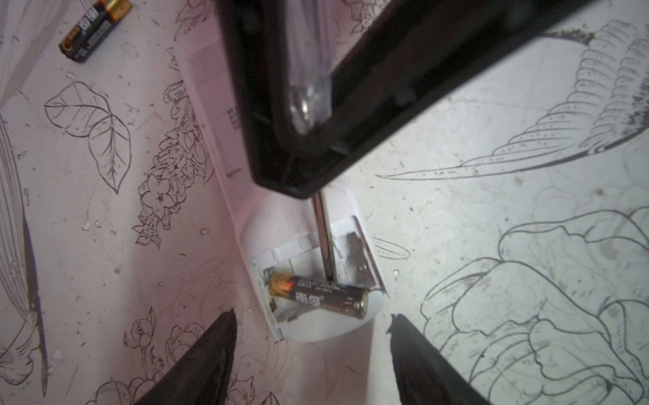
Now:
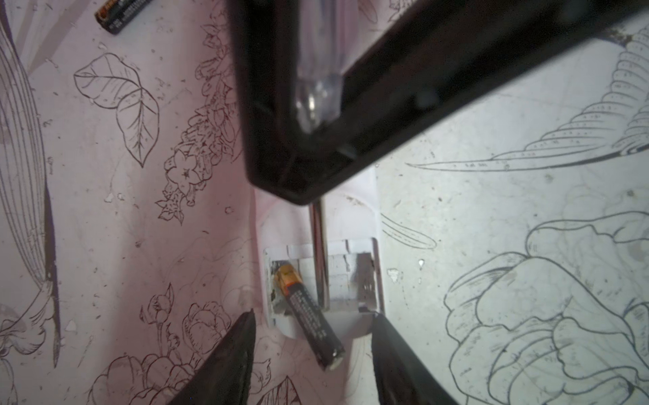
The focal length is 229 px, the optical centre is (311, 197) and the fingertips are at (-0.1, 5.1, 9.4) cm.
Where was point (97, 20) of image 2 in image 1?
[62, 51]
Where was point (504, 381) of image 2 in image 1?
[484, 386]
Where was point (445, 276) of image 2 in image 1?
[420, 286]
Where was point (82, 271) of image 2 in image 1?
[65, 299]
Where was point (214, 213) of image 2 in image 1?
[190, 235]
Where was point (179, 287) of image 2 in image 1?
[160, 310]
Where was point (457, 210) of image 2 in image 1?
[429, 219]
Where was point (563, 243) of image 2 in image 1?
[535, 246]
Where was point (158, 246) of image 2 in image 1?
[137, 271]
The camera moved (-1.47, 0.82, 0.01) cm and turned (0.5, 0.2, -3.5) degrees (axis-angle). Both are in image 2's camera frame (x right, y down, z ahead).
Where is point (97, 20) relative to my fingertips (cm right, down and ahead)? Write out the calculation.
Same point in image 1: (62, 51)
Lens distortion: small, but non-square pixels can throw off triangulation
Depth by eye ≈ 11.9 cm
Right of the camera ≈ -11.2 cm
Down from the camera ≈ -8.7 cm
From the fingertips = (right, down, depth) - fingertips = (-11.2, -8.7, 11.9) - (-0.1, 5.1, 9.4) = (-11.1, -13.8, 2.5) cm
Between the fingers? no
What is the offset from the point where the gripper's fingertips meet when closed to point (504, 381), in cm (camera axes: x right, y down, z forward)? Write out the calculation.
Same point in image 1: (484, 386)
Lens distortion: small
Without the rotation = (484, 386) rotated by (-0.5, -0.2, 3.5) degrees = (472, 399)
Parallax in x = 472 - 504 = -32 px
Pixels from centre = 472 - 311 = 161 px
Depth = (focal length * move right - pixels from centre * move ahead) / parallax = (229 * (-1.47) - 161 * 0.01) / (-32) = (-336.63 - 1.61) / (-32) = -338.24 / (-32) = 10.6 cm
Right of the camera ≈ 9.0 cm
Down from the camera ≈ 8.0 cm
From the fingertips = (right, down, depth) - fingertips = (9.0, 8.0, 10.6) - (-0.1, 5.1, 9.4) = (9.1, 2.9, 1.2) cm
Between the fingers? no
